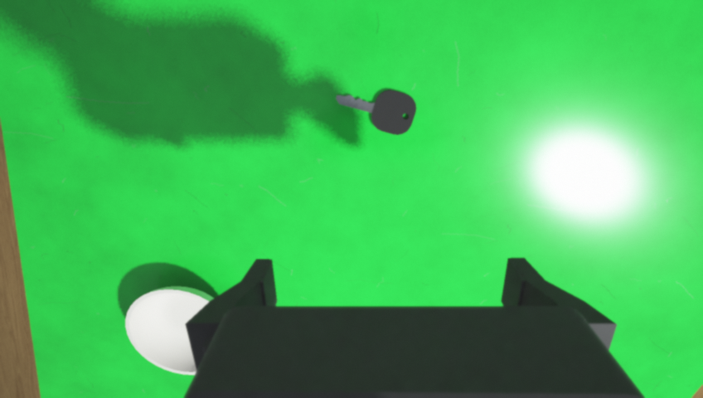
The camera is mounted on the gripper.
- Does the bowl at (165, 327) appear on the left or right relative to the tool tip?
- left
- Give me the side offset to the spot at (659, 204), measured from the fingertips.
- right 19.9 centimeters
- How far away along the pointing direction is the key from the gripper fingertips?
- about 10.7 centimeters
- how far up or down should you move the gripper, in its own frame, to line up on the key?
- up 5.7 centimeters
- Along the gripper's pointing direction, how far is the fingertip plane from the bowl?
- about 10.9 centimeters
- Ignoring left-right and up-down, how far ahead of the fingers along the gripper's pointing direction is the spot at (123, 395)?
- about 11.6 centimeters
- how far sideways is the spot at (123, 395) from the tool tip
- left 24.4 centimeters
